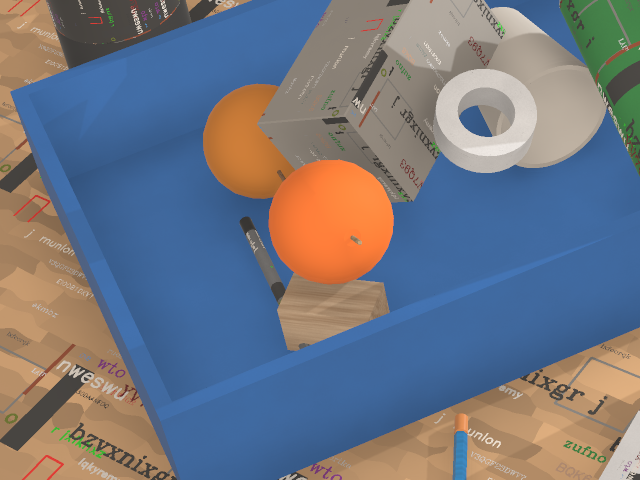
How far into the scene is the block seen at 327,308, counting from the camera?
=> 106.1 centimetres
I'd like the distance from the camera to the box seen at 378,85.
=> 107.3 centimetres
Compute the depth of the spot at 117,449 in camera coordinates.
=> 106.1 centimetres
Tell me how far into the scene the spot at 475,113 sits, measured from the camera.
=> 120.6 centimetres
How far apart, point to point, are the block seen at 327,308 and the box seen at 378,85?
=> 12.5 centimetres
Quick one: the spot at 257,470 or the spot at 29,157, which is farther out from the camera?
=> the spot at 29,157
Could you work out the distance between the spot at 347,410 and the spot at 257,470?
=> 5.6 centimetres
